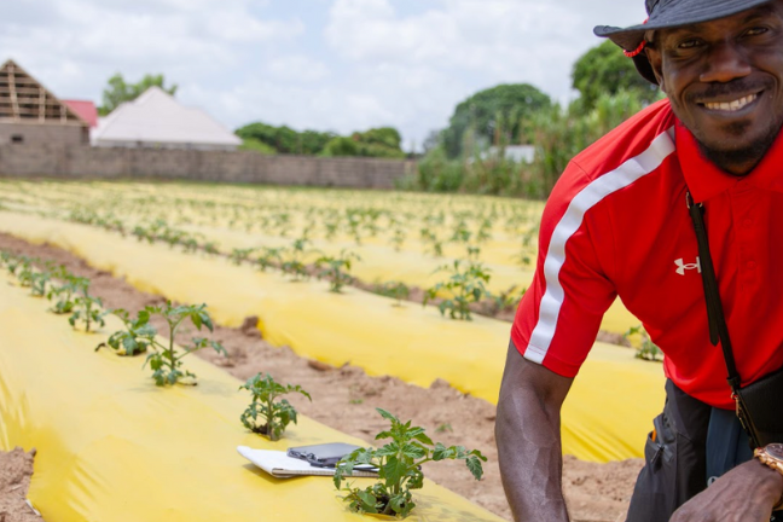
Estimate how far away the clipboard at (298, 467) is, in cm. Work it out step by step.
Opposite edges: (237, 452), (377, 469)
Physical size: about 34.8 cm
Size in pixels = sqrt((377 - 237)^2 + (469 - 452)^2) = 141 px
Focal length: about 890 px
Distance = focal length * physical size / size in pixels = 890 * 34.8 / 141 = 219.7 cm
